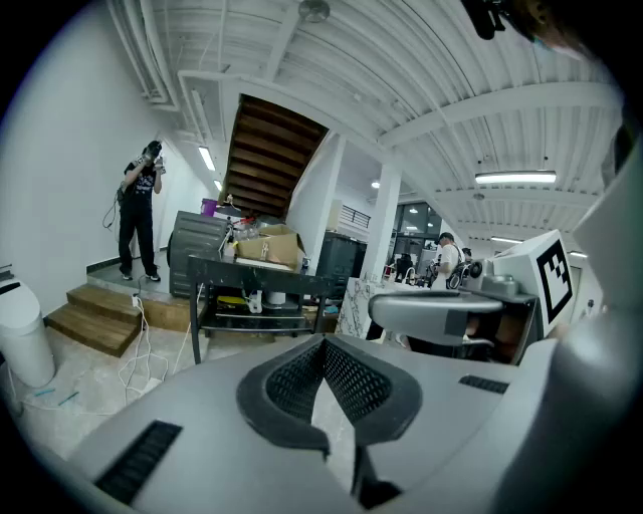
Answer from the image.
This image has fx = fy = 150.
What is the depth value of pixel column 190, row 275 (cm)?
74.3 cm.
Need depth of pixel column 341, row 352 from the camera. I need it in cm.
8.3 cm.
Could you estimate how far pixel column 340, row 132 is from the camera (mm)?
1751 mm.
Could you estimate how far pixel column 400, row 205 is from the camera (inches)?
167.8 in.
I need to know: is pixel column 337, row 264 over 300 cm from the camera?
Nope.
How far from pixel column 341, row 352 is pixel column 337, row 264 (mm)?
2074 mm.
